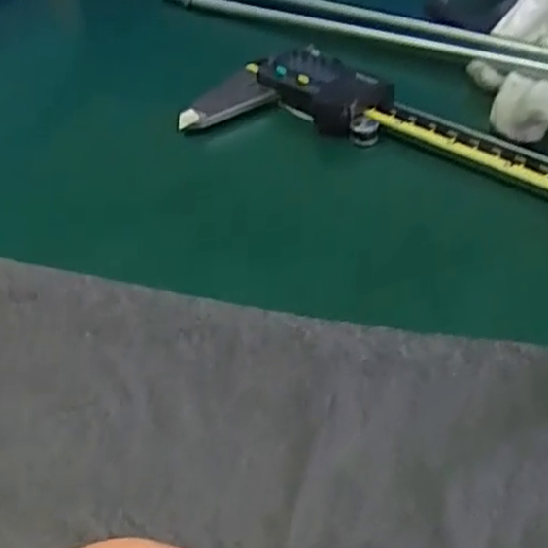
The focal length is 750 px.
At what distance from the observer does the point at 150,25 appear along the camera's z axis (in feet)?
1.51

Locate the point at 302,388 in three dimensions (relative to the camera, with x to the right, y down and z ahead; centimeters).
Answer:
(0.8, 3.0, 19.8)

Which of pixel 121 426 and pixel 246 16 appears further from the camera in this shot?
pixel 246 16

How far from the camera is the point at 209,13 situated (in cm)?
42.1

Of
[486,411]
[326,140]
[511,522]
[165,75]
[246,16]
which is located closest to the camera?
[511,522]

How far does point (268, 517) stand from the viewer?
0.579ft

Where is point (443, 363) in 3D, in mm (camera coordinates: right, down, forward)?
(46, 24, 201)

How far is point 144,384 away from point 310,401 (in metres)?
0.05

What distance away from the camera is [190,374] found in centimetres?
20.8

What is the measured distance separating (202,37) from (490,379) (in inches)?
12.27

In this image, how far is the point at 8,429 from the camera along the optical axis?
0.21m

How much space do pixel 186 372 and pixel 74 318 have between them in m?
0.04

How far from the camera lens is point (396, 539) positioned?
0.17 metres

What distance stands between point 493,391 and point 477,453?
0.02 m

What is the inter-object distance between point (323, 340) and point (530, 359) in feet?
0.18

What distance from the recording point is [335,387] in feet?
0.65

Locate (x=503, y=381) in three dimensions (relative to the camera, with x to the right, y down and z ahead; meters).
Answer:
(0.061, 0.028, 0.195)

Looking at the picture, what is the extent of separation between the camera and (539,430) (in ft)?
0.59

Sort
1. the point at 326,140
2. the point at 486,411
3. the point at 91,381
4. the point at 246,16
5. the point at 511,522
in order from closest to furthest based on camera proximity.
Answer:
the point at 511,522 < the point at 486,411 < the point at 91,381 < the point at 326,140 < the point at 246,16

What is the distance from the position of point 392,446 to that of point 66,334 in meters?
0.10

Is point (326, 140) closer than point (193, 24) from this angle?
Yes

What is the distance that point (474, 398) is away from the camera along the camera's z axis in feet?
0.63

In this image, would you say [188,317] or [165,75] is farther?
[165,75]
